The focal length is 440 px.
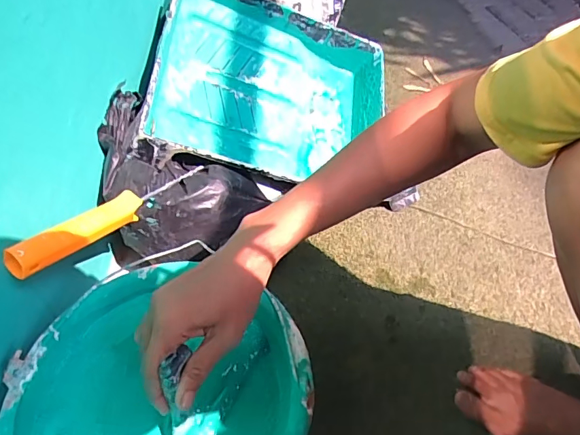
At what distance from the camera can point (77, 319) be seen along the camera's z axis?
0.410m

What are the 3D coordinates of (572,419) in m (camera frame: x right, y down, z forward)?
(0.303, 0.216, 0.470)

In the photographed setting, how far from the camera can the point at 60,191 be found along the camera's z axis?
472 millimetres

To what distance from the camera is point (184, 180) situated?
1.772ft

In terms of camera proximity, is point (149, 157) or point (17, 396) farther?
point (149, 157)

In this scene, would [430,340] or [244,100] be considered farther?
[244,100]

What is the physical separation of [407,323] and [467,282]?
0.386 ft

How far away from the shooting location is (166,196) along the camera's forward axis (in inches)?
19.98

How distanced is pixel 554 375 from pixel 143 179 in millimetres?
557

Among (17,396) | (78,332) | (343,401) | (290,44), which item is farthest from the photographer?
(290,44)

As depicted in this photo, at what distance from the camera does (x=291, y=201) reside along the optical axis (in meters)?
0.347

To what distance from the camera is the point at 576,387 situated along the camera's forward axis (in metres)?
0.538

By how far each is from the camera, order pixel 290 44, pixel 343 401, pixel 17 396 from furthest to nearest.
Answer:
pixel 290 44
pixel 343 401
pixel 17 396

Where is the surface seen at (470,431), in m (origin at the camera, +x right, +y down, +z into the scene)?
(0.203, 0.240, 0.492)

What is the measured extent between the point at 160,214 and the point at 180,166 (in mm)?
90

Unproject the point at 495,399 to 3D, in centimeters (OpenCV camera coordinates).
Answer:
(22.9, 20.2, 48.8)

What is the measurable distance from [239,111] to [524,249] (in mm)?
486

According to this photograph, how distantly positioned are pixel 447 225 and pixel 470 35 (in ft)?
2.395

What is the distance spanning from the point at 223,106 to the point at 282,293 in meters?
0.274

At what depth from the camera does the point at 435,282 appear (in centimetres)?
62.9

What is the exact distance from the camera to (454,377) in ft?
1.744

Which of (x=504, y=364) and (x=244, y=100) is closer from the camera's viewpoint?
(x=504, y=364)

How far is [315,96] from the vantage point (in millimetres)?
722
